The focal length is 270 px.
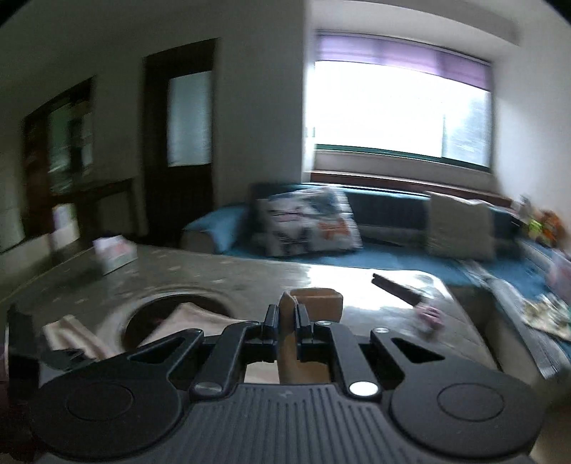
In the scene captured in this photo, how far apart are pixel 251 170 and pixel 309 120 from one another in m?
0.67

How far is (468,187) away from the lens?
2.32 meters

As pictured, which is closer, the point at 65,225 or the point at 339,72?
the point at 339,72

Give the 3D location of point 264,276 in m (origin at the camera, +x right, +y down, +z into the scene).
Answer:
(-0.052, 0.072, 0.670)

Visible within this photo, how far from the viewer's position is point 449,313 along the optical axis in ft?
1.62

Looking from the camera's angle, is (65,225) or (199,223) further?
(65,225)

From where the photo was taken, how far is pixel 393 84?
7.463 ft

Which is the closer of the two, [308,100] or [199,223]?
[199,223]

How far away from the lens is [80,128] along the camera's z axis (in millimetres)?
2439

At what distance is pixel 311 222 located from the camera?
1.72 metres

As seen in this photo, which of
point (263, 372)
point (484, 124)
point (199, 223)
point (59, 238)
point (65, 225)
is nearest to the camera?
point (263, 372)

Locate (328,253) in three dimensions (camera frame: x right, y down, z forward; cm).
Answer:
(27.0, 3.7, 165.0)

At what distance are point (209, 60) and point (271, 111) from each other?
0.88 meters

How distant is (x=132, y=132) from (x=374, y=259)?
8.366 ft

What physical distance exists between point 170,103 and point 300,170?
1.67 metres

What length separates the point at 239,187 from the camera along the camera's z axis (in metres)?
2.22

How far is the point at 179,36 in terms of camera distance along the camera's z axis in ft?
5.78

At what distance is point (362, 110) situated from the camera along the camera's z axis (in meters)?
2.46

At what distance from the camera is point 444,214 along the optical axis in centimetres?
172.1

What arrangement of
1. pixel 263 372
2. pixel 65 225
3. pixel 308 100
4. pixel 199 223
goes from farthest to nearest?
pixel 65 225, pixel 308 100, pixel 199 223, pixel 263 372

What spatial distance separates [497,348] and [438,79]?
8.775 ft

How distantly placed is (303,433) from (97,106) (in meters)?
3.47

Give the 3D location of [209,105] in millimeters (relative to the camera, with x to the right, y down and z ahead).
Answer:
(-668, -1249, 2025)
